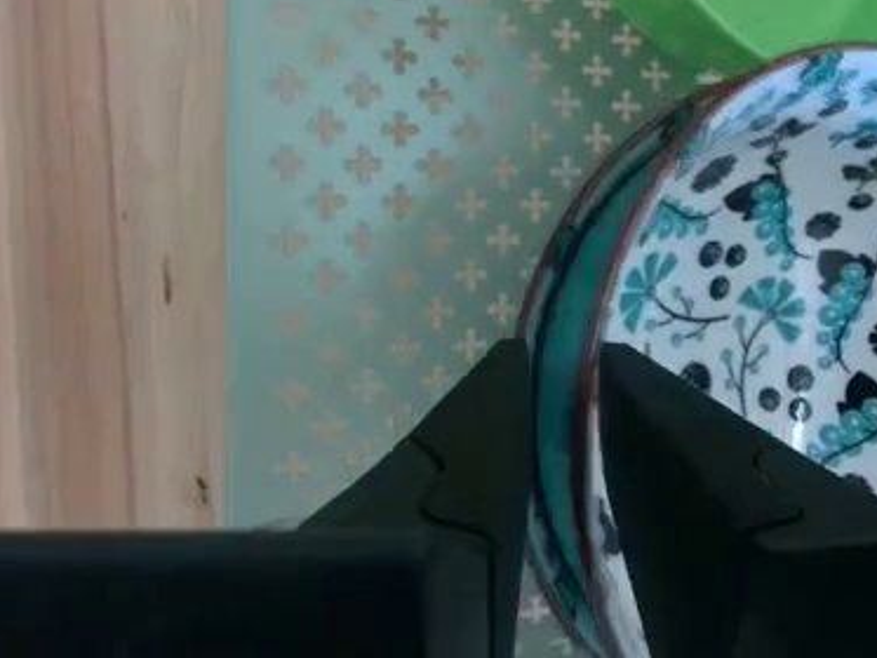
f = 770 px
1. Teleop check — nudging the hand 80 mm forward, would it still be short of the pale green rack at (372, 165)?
No.
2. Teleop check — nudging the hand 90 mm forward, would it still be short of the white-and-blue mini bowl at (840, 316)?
No.
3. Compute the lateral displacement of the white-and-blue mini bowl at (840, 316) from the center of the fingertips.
0.059 m to the right.
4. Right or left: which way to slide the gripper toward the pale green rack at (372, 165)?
Left.
